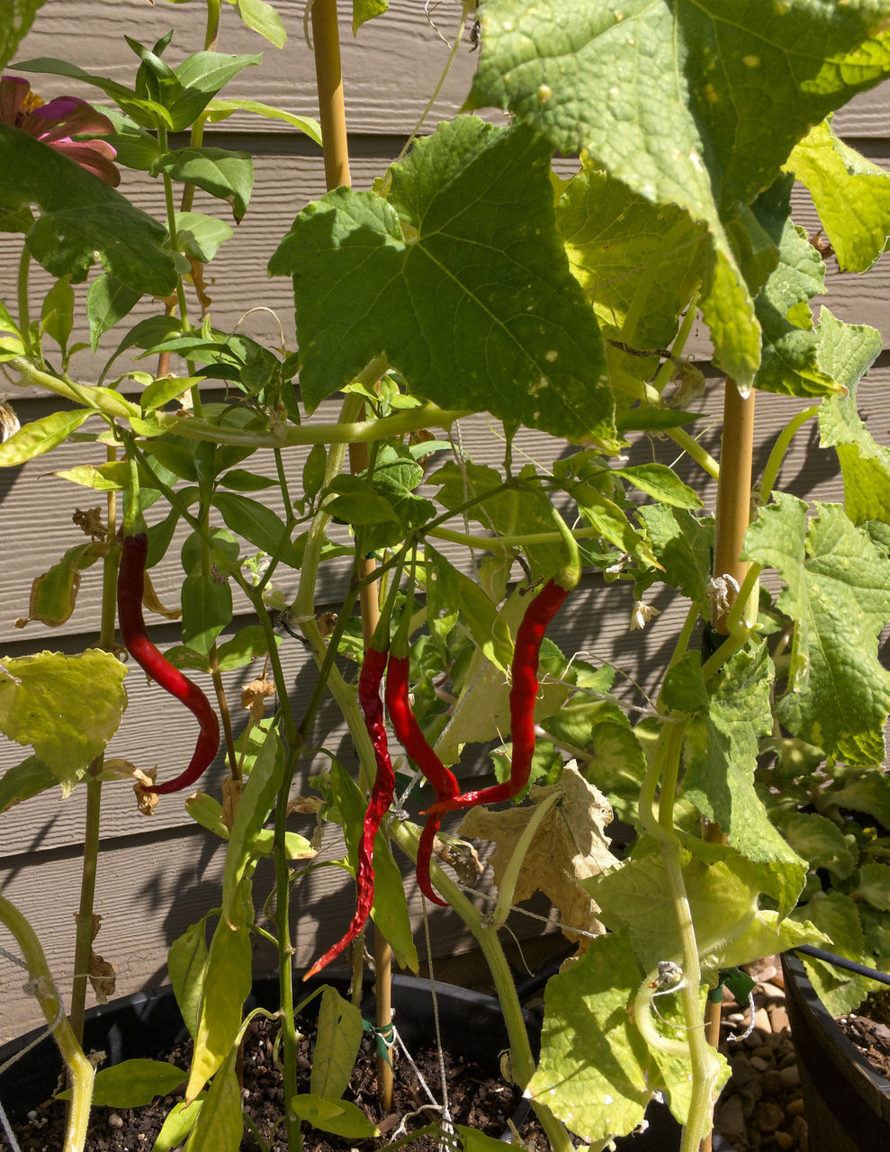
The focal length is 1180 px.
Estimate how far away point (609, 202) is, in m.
0.455
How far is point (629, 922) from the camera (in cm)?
53.1
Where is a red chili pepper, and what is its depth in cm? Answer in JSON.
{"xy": [374, 802], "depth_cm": 46.8}
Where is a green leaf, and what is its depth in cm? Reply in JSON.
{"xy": [456, 279], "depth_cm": 38.4}
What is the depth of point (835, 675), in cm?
47.6
